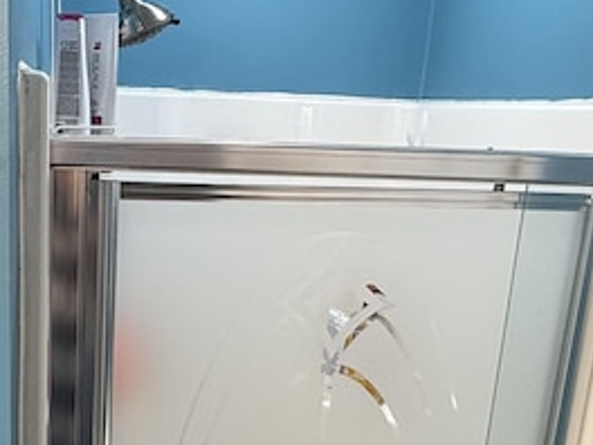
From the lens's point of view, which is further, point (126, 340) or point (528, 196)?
point (528, 196)

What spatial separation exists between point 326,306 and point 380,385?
0.14 m

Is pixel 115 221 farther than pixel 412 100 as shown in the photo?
No

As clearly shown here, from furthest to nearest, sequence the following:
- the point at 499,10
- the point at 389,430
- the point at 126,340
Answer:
the point at 499,10 > the point at 389,430 > the point at 126,340

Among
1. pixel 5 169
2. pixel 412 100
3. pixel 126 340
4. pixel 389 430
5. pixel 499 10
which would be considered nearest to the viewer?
pixel 5 169

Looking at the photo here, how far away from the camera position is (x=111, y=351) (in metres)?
0.85

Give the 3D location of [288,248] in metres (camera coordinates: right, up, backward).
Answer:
(-0.01, -0.04, -0.93)

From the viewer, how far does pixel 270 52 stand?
1.72 meters

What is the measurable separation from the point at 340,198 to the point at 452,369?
314 millimetres

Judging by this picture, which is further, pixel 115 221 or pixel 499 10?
pixel 499 10

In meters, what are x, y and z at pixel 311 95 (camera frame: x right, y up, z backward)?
(0.02, 0.30, -1.76)

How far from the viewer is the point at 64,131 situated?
1160 mm

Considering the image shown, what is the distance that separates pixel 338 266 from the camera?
3.15 feet

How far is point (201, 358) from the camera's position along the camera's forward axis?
915 mm

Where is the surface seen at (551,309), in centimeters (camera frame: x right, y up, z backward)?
(35, -13, -109)

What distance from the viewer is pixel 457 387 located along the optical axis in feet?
3.48

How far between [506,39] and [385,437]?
836 millimetres

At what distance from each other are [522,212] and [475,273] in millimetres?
101

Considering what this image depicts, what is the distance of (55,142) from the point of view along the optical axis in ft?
2.64

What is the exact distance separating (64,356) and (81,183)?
0.22 meters

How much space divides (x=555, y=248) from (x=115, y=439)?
66 centimetres

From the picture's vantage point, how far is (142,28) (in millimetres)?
1288

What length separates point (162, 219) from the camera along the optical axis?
2.83 ft
